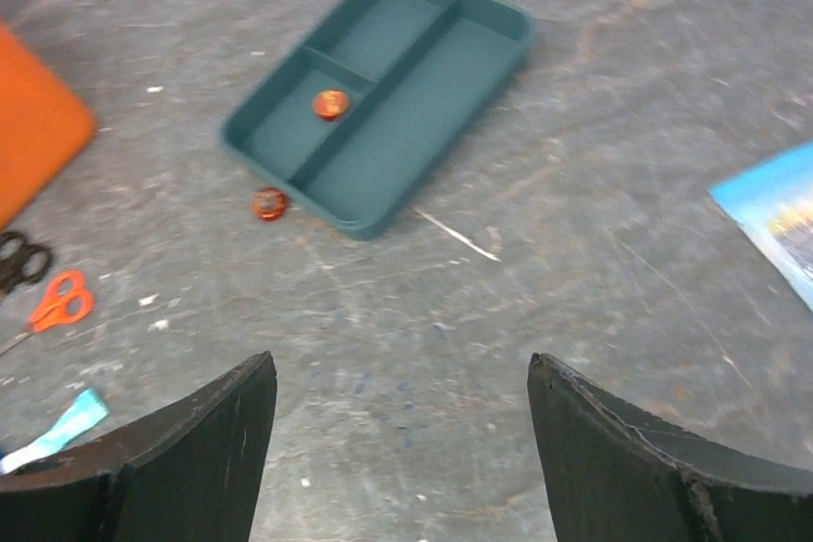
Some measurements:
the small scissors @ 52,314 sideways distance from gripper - left 10.5 inches
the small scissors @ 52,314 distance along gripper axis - 6.7 inches
